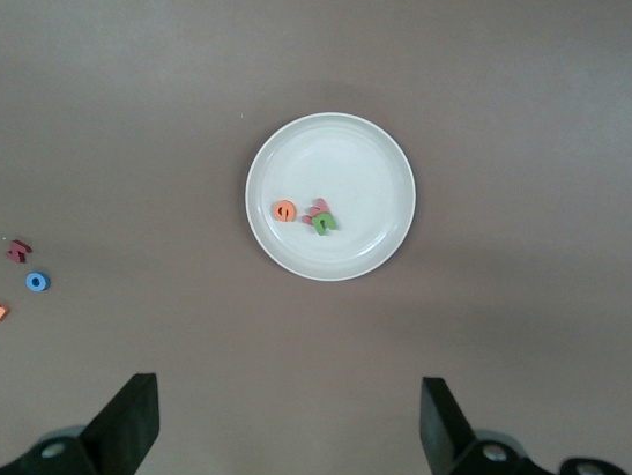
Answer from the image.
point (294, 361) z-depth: 0.599 m
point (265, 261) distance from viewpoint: 0.567 m
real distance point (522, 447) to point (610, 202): 0.351 m
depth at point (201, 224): 0.558 m
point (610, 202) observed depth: 0.536 m
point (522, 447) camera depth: 0.618 m
